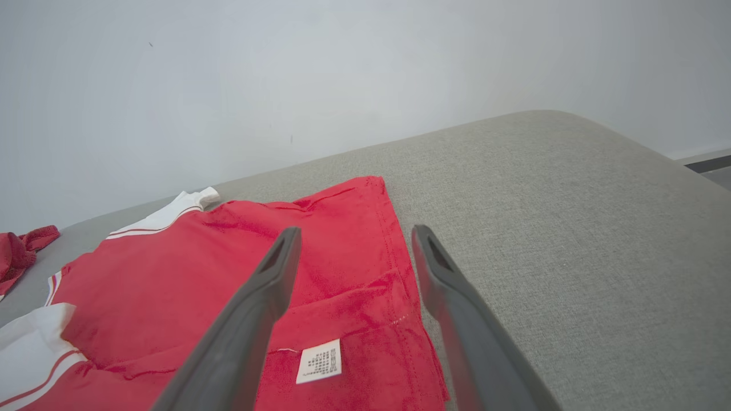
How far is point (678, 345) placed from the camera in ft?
0.48

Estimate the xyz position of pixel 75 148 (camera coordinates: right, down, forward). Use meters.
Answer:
(-0.682, -0.184, 0.627)

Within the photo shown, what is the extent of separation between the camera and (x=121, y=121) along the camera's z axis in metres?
0.59

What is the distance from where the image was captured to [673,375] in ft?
0.45

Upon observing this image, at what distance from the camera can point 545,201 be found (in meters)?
0.26

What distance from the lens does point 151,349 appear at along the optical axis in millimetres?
225

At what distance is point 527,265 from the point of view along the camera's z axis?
0.21 meters

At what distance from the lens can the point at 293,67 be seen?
54.1 centimetres

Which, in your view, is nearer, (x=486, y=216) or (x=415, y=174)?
(x=486, y=216)

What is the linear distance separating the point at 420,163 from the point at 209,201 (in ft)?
0.99

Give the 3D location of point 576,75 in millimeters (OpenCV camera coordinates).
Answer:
(416, -302, 541)

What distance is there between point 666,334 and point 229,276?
327mm

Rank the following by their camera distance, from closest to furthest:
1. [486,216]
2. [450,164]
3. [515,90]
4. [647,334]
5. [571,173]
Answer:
[647,334], [486,216], [571,173], [450,164], [515,90]

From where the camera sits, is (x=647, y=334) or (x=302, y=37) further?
(x=302, y=37)

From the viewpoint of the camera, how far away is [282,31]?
50.7 centimetres

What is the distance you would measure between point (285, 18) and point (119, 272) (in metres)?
0.48

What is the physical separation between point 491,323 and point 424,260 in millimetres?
29
